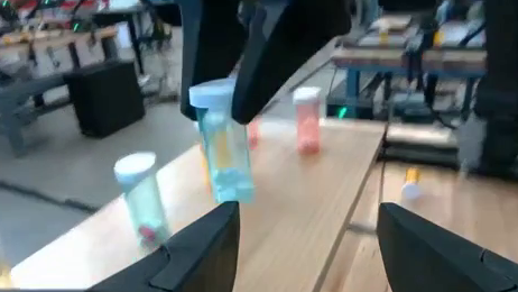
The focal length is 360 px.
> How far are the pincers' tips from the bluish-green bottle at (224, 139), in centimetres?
Around 7.7 centimetres, I'd say.
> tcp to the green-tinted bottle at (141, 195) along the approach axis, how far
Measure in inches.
Approximately 4.9 inches.
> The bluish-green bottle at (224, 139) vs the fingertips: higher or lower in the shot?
The bluish-green bottle at (224, 139) is higher in the shot.
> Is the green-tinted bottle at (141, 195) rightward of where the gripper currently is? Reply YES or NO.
NO
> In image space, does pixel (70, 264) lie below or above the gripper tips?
In the image, pixel (70, 264) is below the gripper tips.
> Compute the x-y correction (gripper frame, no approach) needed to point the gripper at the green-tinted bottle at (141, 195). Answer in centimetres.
The gripper should go 10.6 centimetres to the left and 5.3 centimetres down.
